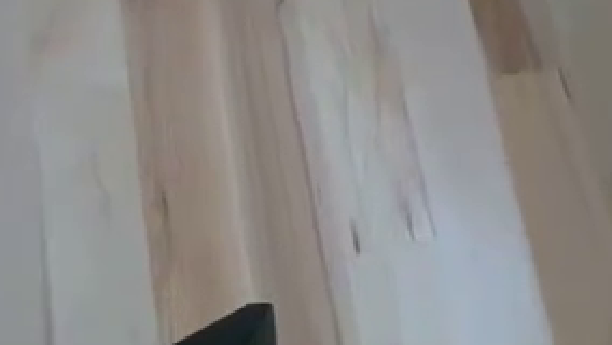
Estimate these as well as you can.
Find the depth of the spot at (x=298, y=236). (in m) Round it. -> 0.33 metres
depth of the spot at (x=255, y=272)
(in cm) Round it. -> 33 centimetres
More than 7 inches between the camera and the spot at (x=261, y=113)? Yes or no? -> Yes
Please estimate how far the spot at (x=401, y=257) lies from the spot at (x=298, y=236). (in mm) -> 50 millimetres
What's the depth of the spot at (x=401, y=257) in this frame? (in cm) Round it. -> 33 centimetres
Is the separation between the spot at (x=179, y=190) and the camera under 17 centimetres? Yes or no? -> No
